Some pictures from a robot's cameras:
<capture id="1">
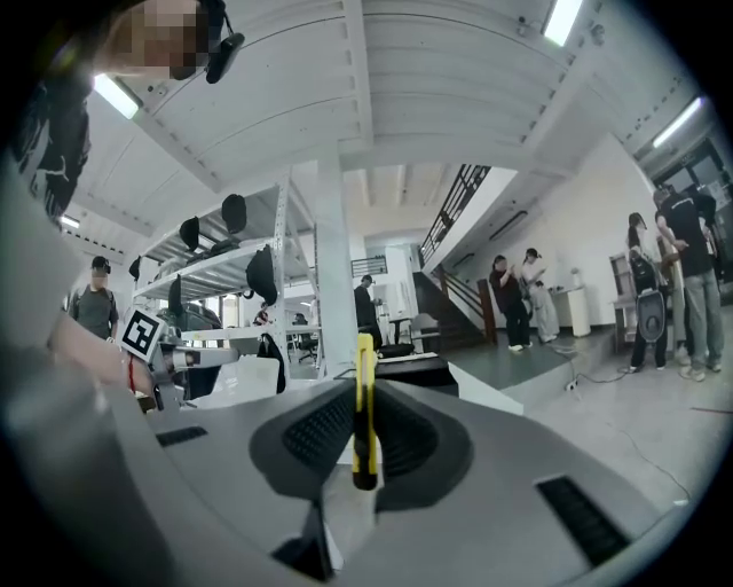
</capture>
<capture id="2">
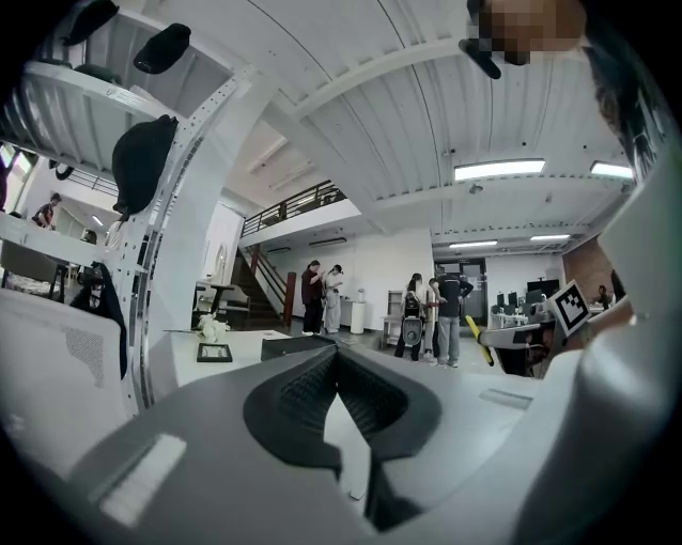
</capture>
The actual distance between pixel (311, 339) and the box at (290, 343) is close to 10.6 centimeters.
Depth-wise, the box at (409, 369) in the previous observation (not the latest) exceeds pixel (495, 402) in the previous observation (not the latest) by 19.2 centimeters.
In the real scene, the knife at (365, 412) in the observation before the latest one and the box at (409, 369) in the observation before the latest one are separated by 47.7 centimeters, point to point.
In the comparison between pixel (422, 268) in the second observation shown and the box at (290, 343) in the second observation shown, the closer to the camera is the box at (290, 343) in the second observation shown.
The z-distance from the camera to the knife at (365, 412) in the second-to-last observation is 9.8 centimeters.
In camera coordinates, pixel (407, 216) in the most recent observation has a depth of 327.0 centimeters.
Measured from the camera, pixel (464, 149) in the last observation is 145.8 centimeters away.
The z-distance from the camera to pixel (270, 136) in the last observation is 419.8 centimeters.
